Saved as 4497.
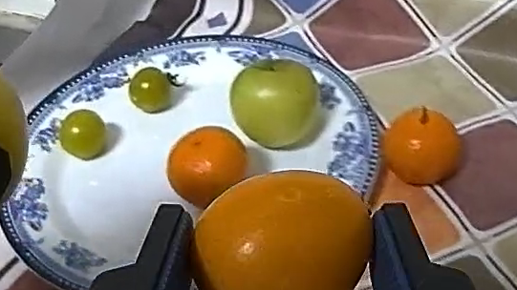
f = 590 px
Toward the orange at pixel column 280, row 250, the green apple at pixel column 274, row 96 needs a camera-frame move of 0.003 m right, 0.016 m down and 0.207 m back.
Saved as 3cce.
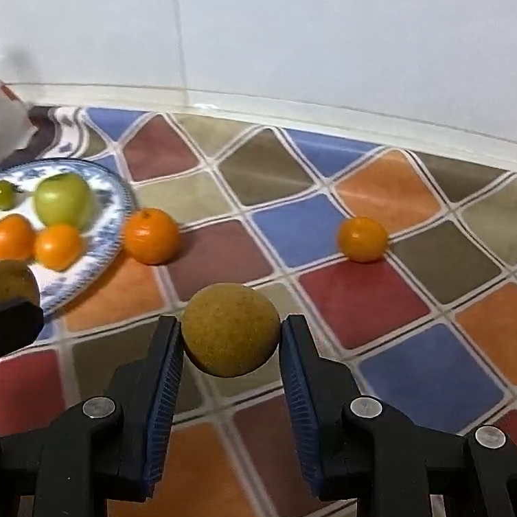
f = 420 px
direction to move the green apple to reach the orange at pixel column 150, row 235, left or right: right
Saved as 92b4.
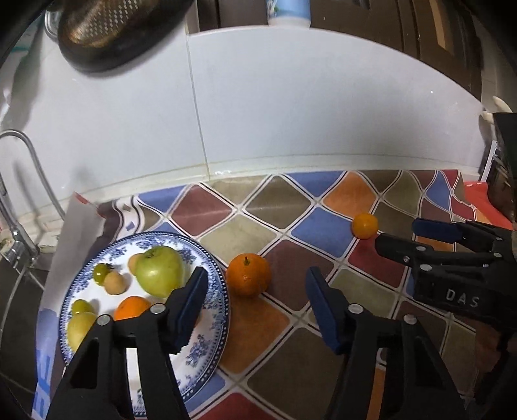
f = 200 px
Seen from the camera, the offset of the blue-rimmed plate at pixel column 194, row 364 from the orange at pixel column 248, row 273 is 0.041 m left, 0.066 m down and 0.044 m back.
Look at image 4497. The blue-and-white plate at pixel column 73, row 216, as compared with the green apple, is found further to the left in the image.
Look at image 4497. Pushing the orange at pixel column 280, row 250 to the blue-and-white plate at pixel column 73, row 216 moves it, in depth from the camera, farther
